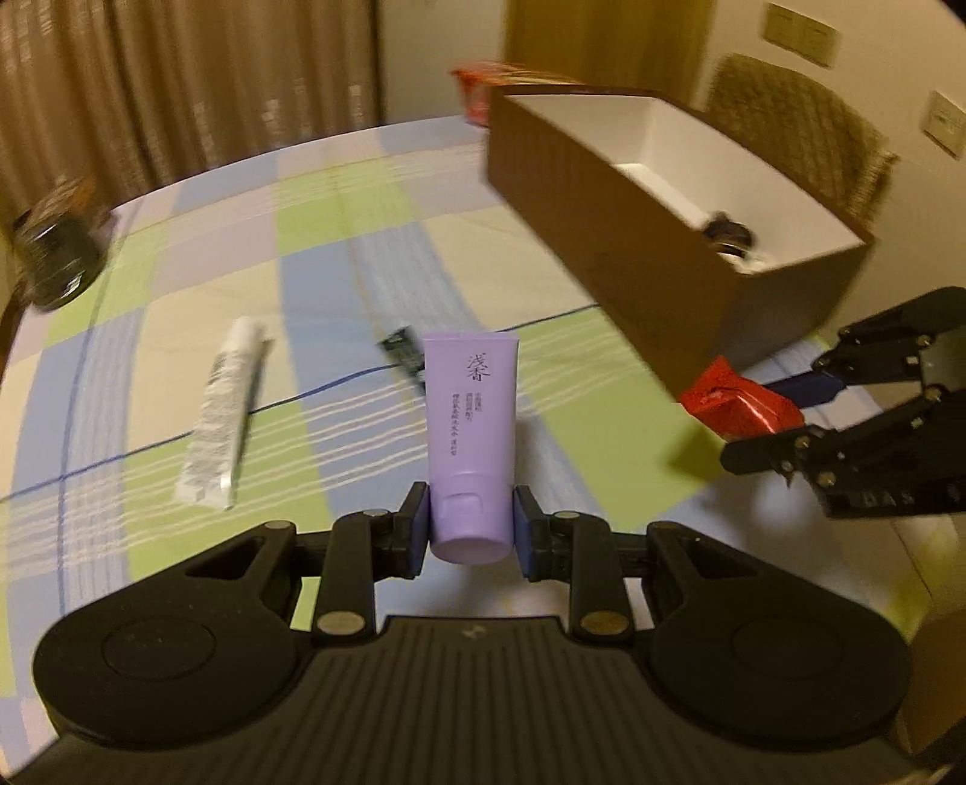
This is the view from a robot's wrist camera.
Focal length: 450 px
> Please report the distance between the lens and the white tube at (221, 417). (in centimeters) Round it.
26 centimeters or so.
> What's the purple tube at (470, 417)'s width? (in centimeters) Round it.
I'd say 3 centimeters.
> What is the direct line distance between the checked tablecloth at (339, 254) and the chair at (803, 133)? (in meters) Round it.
It's about 0.81 meters.
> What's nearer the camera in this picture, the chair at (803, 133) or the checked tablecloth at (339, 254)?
The checked tablecloth.
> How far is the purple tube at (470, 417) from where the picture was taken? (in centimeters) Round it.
It's roughly 16 centimeters from the lens.
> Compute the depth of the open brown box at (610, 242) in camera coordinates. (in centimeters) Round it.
Depth: 31 centimeters.
